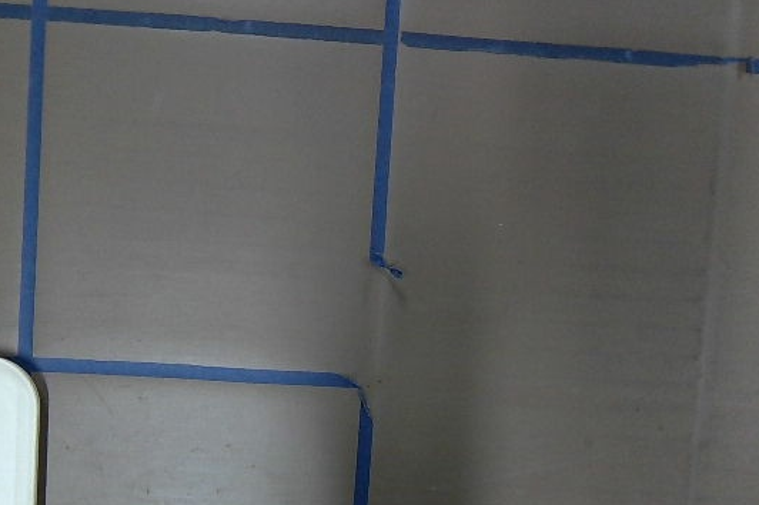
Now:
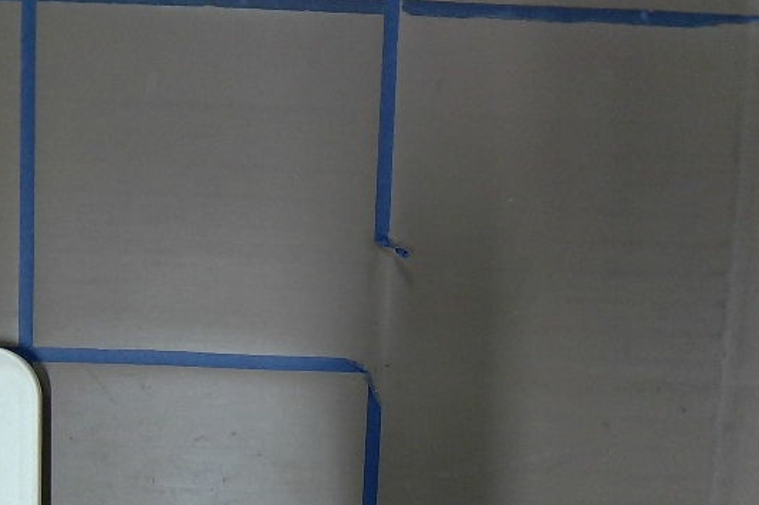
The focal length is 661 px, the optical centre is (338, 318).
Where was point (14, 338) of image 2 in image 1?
[14, 348]
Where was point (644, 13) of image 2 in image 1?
[628, 52]
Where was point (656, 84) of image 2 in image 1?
[639, 119]
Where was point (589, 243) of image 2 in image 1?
[574, 267]
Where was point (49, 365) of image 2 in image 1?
[47, 376]
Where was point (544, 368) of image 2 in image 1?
[529, 387]
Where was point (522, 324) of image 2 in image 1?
[510, 344]
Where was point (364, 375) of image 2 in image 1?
[357, 391]
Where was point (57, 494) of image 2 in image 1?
[52, 503]
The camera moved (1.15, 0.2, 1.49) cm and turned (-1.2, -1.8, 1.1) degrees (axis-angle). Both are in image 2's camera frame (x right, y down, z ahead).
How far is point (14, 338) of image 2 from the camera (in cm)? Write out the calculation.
Match in image 1: (14, 348)
Lens distortion: small
Corrected for the turn = (14, 348) rotated by (1.2, 1.8, -1.1) degrees = (40, 340)
Shift in x = 40 - 14 = 26 px
Pixels from centre = 40 - 338 = -298 px
Depth = (focal length · move right - pixels from centre · move ahead) / shift = (661 · 1.15 - (-298) · 1.49) / 26 = (760.15 - (-444.02)) / 26 = 1204.17 / 26 = 46.3 cm
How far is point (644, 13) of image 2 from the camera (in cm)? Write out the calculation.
Match in image 1: (628, 52)
Lens distortion: small
Corrected for the turn = (628, 52) rotated by (1.2, 1.8, -1.1) degrees = (650, 26)
Shift in y = 26 - 13 = 13 px
Pixels from centre = 26 - 318 = -292 px
Depth = (focal length · move down - pixels from centre · move ahead) / shift = (661 · 0.2 - (-292) · 1.49) / 13 = (132.2 - (-435.08)) / 13 = 567.28 / 13 = 43.6 cm
